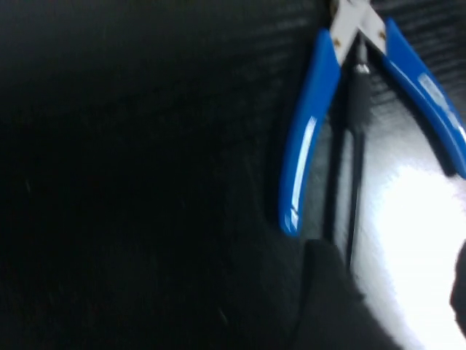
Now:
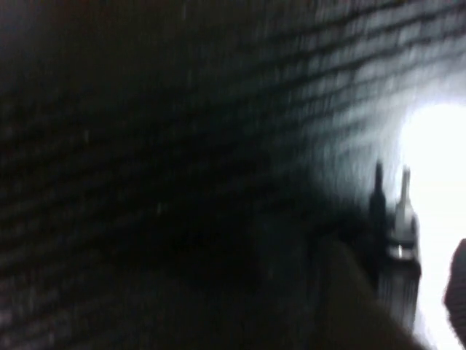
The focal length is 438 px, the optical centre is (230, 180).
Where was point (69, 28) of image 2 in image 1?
out of view
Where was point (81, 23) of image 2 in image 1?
out of view
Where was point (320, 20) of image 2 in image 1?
out of view
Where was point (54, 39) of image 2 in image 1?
out of view
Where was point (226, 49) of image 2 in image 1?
out of view
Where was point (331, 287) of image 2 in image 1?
on the gripper
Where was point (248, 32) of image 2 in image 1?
out of view
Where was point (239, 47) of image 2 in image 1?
out of view
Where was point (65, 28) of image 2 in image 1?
out of view
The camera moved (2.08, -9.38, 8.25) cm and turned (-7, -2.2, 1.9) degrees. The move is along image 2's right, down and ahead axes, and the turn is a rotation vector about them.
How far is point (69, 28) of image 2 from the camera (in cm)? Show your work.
Match in image 1: out of view, so can't triangulate
Depth ≈ 11.6 cm
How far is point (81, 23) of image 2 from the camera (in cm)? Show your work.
Match in image 1: out of view, so can't triangulate
Depth ≈ 11.6 cm
